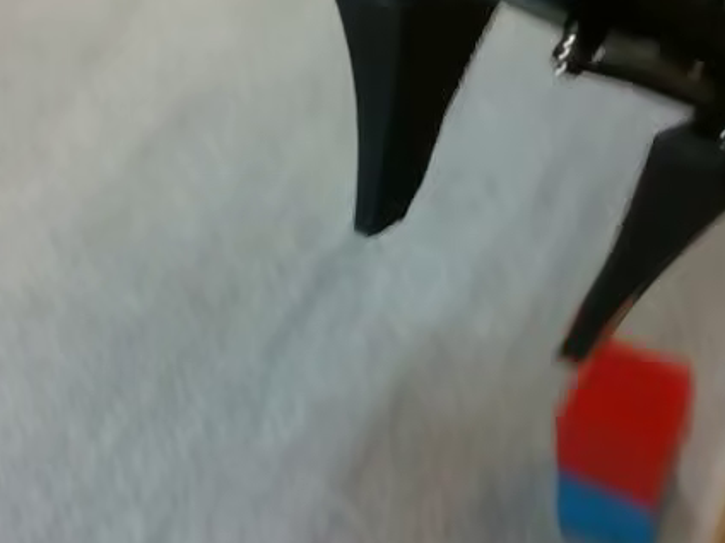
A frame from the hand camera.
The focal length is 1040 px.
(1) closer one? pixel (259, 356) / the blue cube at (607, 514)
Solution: The blue cube at (607, 514).
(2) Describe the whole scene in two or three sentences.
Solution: Two black, tapered gripper fingers reach in from the top and right over a pale, greyish-white surface. Near the lower right, a red block sits next to a blue one, close to the tip of one finger. The picture is rather blurry.
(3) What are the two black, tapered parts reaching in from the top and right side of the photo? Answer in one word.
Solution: Gripper
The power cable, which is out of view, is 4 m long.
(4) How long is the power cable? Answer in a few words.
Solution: 4 m long
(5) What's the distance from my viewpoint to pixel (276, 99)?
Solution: About 61.3 cm.
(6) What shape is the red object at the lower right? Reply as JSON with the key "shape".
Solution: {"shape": "cube"}
